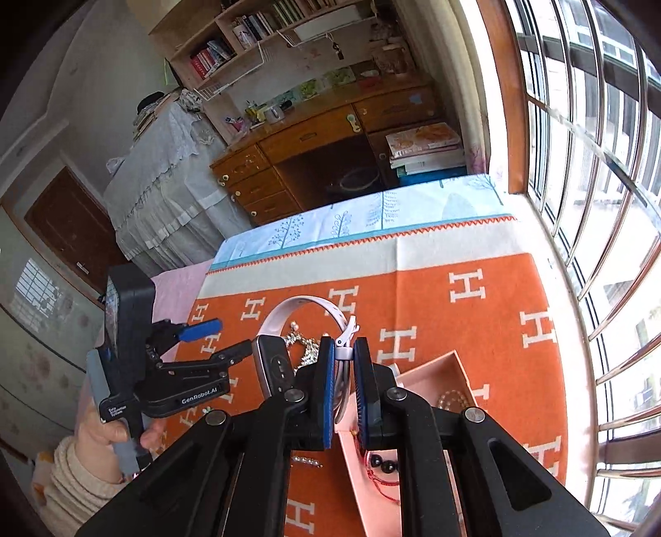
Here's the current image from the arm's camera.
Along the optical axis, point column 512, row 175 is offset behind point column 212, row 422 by 26.6 in.
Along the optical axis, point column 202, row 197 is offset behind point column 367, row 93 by 21.3 in.
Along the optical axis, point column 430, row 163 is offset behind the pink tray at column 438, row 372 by 18.7 in.
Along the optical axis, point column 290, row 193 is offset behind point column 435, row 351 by 40.8 in.
